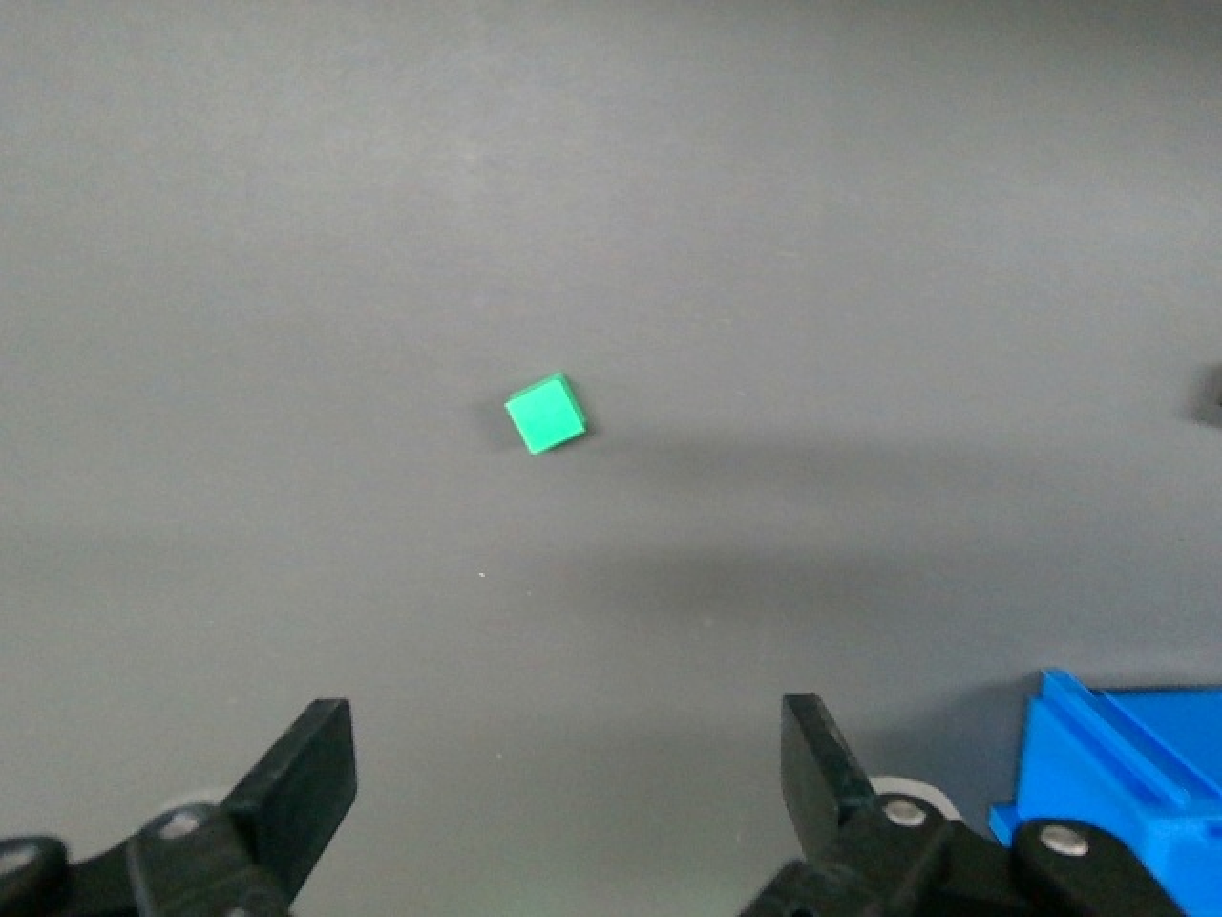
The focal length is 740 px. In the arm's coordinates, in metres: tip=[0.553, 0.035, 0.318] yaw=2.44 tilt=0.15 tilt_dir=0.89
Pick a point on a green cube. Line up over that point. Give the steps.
Green cube: at (545, 411)
Going straight down, the gripper lands at: (599, 446)
Offset right in the image ~ -0.032 m
Offset up in the image ~ 0.028 m
Image right, in the arm's axes = (cos(yaw), sin(yaw)) = (cos(2.44), sin(2.44)) = (-0.764, 0.645)
Image up, in the arm's axes = (-sin(yaw), cos(yaw)) = (-0.645, -0.764)
Move = offset right * image right + offset up * image up = -0.032 * (-0.764, 0.645) + 0.028 * (-0.645, -0.764) = (0.006, -0.042) m
Goal = tip + move = (0.553, 0.035) + (0.006, -0.042) = (0.559, -0.007) m
Distance to move = sqrt(0.006**2 + (-0.042)**2) = 0.042 m
Lined up already (within 0.02 m)? 0.042 >= 0.02, so no
